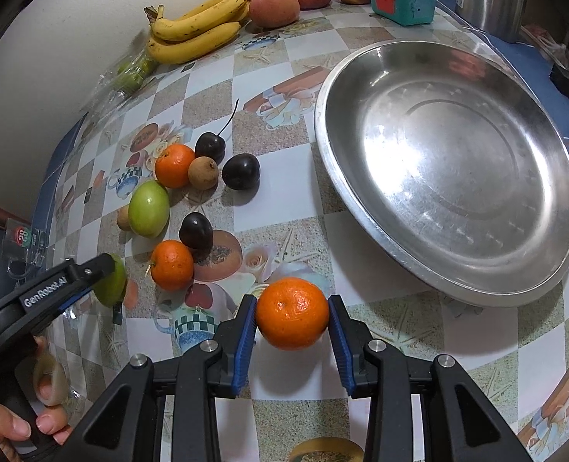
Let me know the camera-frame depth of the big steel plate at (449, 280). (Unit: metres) The big steel plate at (449, 280) lies at roughly 0.097 m from the camera.
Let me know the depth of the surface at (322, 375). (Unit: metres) The surface at (322, 375) lies at roughly 0.130 m from the camera.
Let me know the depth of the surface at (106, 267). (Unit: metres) The surface at (106, 267) lies at roughly 0.155 m from the camera.
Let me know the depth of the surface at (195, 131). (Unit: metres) The surface at (195, 131) lies at roughly 0.220 m from the camera.
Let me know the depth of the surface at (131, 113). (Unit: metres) The surface at (131, 113) lies at roughly 0.285 m from the camera.
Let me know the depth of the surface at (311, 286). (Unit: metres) The surface at (311, 286) lies at roughly 0.110 m from the camera.
